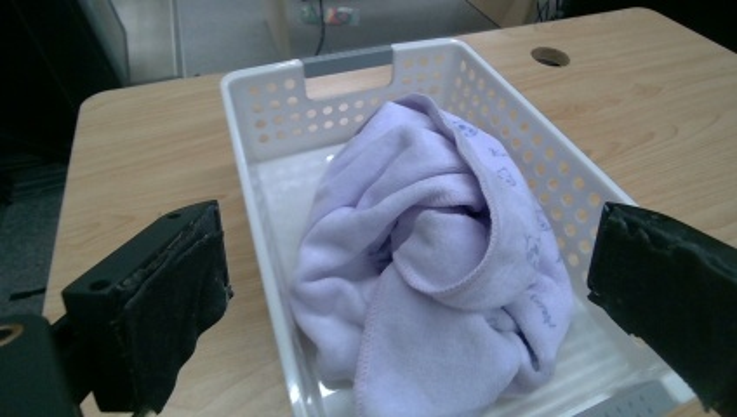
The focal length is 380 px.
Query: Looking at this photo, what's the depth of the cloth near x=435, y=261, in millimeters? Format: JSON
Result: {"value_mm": 193}
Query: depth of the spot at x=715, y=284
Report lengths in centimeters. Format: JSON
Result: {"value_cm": 6.1}
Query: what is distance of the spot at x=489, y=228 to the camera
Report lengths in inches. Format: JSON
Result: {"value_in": 8.0}
